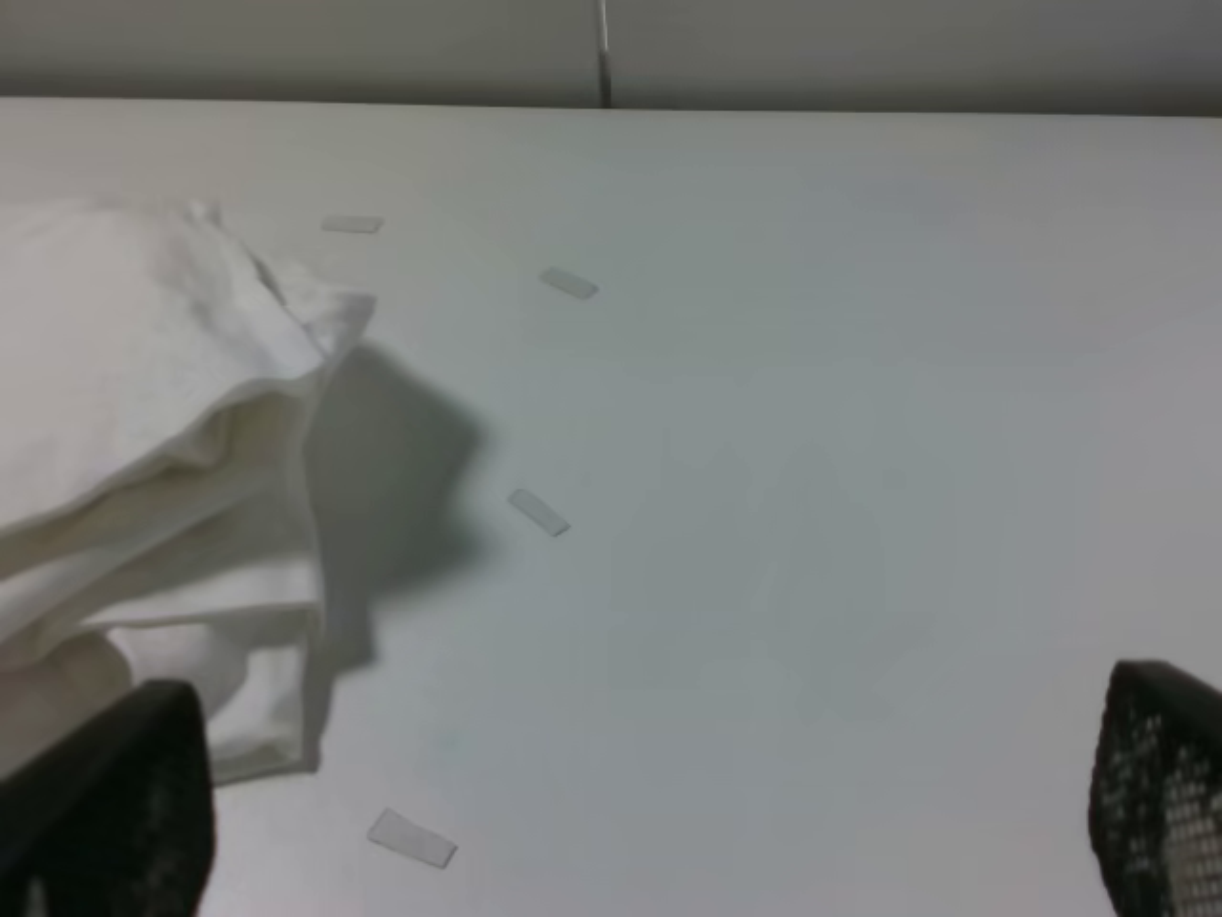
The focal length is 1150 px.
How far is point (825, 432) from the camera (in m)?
0.446
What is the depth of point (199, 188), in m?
0.600
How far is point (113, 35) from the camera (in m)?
0.672
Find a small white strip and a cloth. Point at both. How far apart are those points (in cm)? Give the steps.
Small white strip: at (392, 831), depth ≈ 33.2 cm
Cloth: at (167, 362), depth ≈ 33.1 cm
Gap across the image ≈ 14.9 cm
Depth gap = 33.2 − 33.1 = 0.1 cm
Total distance = √(gap across the image² + depth gap²) = √(14.9² + 0.1²) = 14.9 cm
